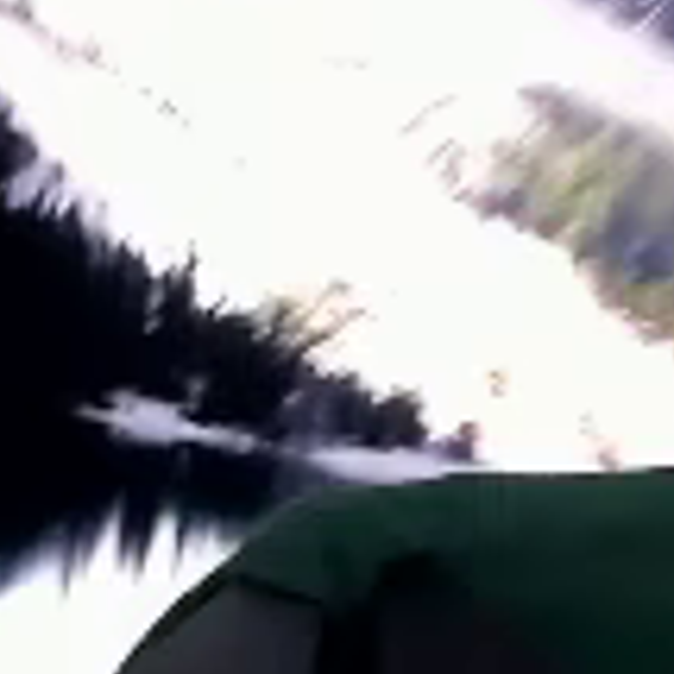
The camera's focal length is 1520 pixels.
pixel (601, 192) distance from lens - 44.0 centimeters
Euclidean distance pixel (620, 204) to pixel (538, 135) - 3.2 centimeters
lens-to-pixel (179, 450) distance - 38.7 centimeters
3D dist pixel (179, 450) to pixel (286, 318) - 4.6 centimeters
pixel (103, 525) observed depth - 37.8 centimeters
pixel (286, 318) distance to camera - 40.3 centimeters
